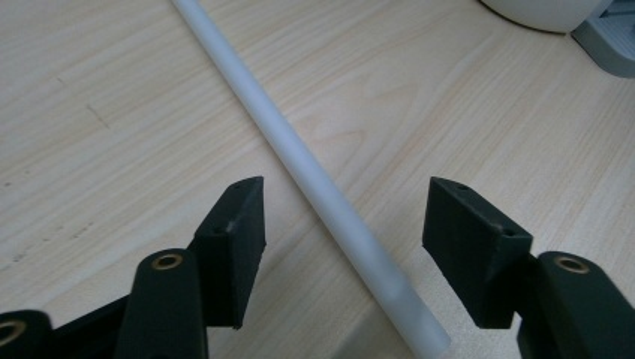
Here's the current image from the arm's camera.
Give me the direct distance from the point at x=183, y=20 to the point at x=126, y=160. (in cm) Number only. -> 9.8
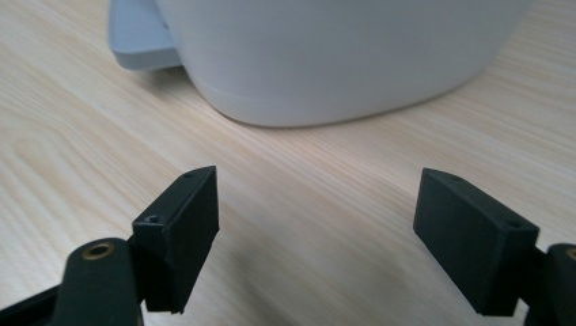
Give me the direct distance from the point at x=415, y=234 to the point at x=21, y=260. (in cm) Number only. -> 15.4
